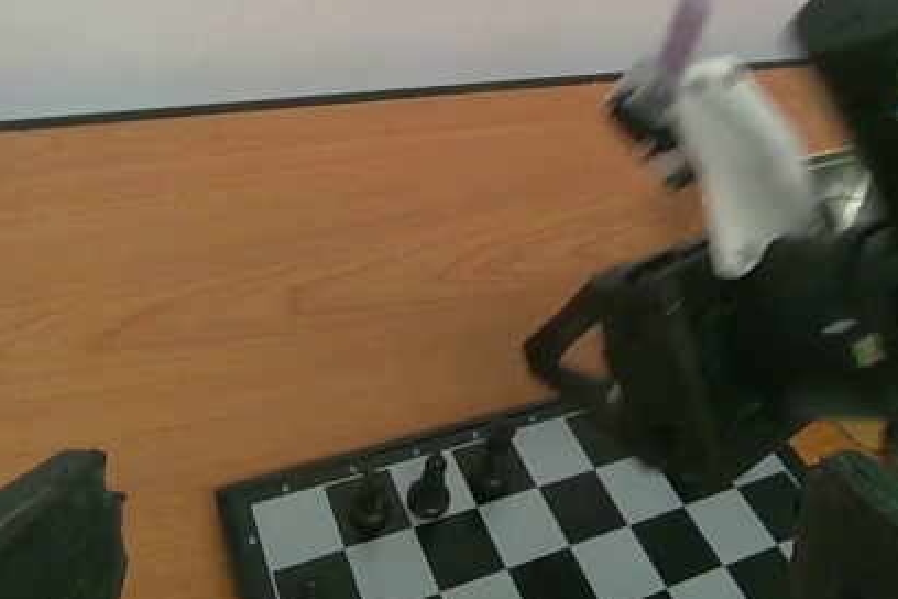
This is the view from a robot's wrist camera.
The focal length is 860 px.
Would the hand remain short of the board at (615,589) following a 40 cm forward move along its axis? No
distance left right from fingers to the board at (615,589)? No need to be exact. Right by 7 cm
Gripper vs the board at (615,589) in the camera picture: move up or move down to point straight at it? Down
